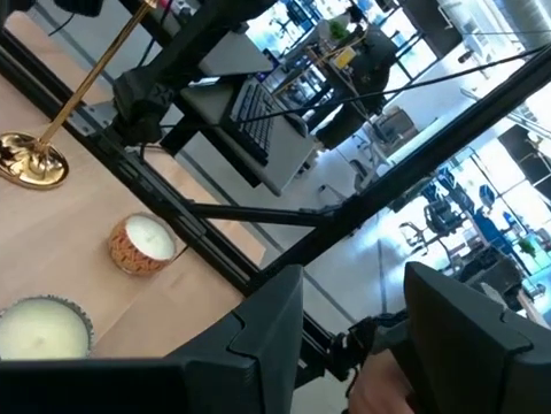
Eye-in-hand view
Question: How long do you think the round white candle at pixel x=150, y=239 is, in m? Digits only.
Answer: 0.056

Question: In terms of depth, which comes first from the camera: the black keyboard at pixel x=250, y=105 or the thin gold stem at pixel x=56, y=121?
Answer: thin gold stem

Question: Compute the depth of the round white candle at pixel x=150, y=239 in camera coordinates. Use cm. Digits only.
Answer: 37.2

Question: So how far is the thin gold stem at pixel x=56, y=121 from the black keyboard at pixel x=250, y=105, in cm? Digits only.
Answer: 76.7

